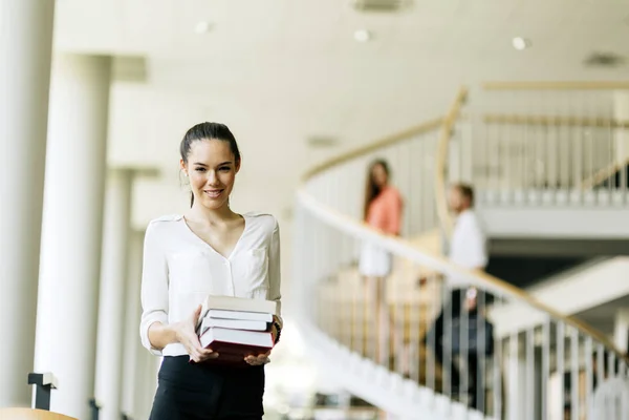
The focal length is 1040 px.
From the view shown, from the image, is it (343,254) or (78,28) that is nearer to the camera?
(78,28)

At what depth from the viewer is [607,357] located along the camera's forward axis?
26.7 ft

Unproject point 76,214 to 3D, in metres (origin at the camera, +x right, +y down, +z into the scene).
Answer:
(-2.11, 0.04, 9.20)

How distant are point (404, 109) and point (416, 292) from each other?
7.20 ft

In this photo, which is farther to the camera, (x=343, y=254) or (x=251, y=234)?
(x=343, y=254)

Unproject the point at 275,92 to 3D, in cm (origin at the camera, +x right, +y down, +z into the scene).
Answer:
(-42, -124, 1106)

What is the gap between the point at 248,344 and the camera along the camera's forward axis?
2.32 metres

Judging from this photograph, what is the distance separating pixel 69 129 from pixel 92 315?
166 cm

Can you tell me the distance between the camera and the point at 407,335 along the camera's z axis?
10.1 m

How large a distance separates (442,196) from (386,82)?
240cm

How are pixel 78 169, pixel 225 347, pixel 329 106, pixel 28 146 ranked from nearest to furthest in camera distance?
pixel 225 347, pixel 28 146, pixel 78 169, pixel 329 106

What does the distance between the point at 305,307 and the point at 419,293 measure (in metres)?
1.53

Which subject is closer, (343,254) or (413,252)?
(413,252)

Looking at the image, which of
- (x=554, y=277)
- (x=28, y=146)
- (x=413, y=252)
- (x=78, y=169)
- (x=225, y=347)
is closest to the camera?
(x=225, y=347)

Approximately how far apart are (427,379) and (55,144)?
3941 millimetres

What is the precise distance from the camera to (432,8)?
8453 mm

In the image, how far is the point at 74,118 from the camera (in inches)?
365

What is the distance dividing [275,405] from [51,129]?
543 inches

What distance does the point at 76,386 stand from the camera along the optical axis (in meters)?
8.88

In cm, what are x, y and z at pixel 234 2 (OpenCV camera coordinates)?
(-63, -164, 823)

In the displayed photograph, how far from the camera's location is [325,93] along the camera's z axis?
11.1 m

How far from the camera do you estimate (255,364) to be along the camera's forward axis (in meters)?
2.37

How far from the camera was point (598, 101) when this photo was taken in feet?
40.1
